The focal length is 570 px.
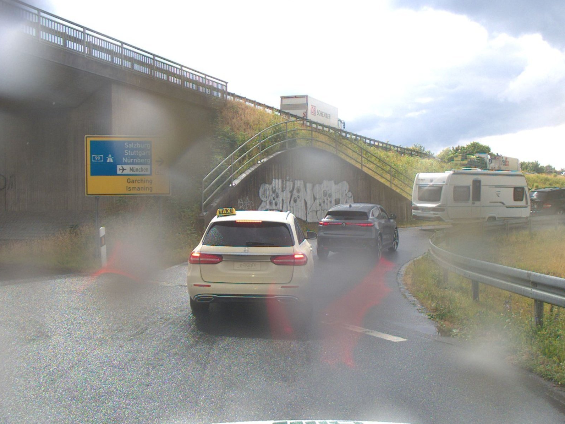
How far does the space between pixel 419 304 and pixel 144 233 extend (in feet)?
41.0

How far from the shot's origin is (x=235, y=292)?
7.53 metres

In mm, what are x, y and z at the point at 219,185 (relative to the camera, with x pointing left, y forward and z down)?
(2553, 23177, -1022)

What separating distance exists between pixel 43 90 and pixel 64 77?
946 millimetres

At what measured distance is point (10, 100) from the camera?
21.7 metres

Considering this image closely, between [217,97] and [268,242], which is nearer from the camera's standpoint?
[268,242]

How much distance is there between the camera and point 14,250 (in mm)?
18894

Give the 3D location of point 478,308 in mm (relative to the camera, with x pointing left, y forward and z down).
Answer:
(-2856, 8329, 1334)

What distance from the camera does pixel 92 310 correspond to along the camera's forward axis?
865 centimetres

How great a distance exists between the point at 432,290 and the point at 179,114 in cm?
1981

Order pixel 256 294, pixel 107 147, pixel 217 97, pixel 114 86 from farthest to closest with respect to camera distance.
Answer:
pixel 217 97
pixel 114 86
pixel 107 147
pixel 256 294

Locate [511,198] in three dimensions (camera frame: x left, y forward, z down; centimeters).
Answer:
(-1088, 2705, -60)

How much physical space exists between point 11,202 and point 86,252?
8871mm

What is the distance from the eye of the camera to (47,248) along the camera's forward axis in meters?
18.0

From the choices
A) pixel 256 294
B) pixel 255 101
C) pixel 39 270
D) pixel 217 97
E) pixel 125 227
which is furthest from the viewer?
pixel 255 101

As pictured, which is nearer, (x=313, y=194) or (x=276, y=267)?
(x=276, y=267)

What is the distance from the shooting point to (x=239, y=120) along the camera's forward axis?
28483 mm

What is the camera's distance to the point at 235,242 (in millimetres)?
7602

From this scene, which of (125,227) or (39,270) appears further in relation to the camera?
(125,227)

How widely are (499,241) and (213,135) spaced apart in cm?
1367

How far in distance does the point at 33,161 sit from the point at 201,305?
773 inches

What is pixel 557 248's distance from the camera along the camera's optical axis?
59.1 ft

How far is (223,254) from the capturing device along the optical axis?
7.62 m
